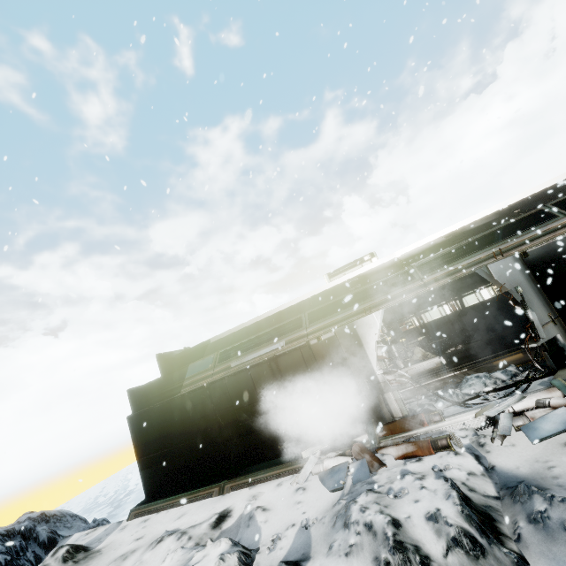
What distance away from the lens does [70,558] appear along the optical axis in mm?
6949

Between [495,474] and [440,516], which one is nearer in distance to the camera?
[440,516]

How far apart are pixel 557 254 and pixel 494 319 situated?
852cm

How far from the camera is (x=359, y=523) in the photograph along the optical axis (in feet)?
12.9

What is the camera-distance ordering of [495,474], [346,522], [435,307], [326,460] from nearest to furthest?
[346,522] < [495,474] < [326,460] < [435,307]

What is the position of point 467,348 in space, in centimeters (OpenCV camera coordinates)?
(802, 286, 1230)

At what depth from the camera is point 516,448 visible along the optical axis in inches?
193

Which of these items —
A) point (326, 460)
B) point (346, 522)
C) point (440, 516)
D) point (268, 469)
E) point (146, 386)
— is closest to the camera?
point (440, 516)

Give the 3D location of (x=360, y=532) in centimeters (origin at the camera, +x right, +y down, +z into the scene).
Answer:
(105, 338, 383)

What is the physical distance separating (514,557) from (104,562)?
8.31m

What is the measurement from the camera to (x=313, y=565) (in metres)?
3.92

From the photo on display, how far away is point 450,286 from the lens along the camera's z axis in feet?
47.4

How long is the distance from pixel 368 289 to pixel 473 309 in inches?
228

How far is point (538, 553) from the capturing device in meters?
3.25

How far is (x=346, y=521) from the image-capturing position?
4102mm

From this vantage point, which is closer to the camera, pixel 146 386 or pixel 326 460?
pixel 326 460

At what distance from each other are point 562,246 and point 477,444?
490cm

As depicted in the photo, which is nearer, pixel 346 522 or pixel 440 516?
pixel 440 516

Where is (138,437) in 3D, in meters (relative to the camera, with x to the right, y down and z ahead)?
(-5.01, 5.35, 9.81)

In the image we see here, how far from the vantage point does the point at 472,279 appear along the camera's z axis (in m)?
14.1

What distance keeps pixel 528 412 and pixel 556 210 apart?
5.28 metres

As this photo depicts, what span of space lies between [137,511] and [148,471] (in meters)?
1.07

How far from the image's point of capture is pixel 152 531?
24.0 feet
